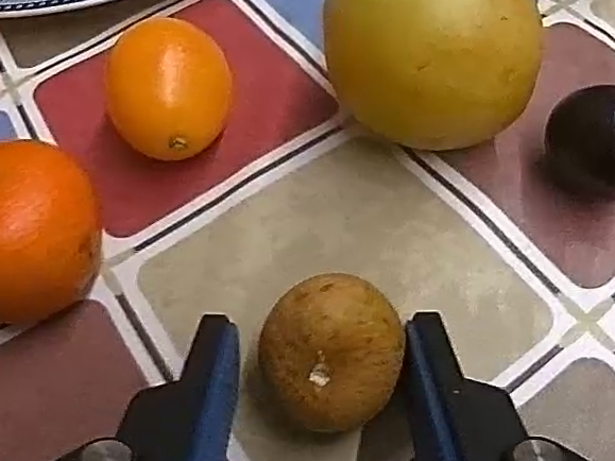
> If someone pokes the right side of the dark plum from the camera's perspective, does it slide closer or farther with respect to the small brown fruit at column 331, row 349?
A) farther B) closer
B) closer
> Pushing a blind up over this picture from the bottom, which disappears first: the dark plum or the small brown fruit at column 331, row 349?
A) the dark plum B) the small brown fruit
B) the small brown fruit
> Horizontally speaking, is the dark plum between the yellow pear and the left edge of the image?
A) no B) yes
A) no
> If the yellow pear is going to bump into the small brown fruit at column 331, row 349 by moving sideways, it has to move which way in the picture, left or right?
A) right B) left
B) left
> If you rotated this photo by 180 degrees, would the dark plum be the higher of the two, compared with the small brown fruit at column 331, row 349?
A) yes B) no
B) no
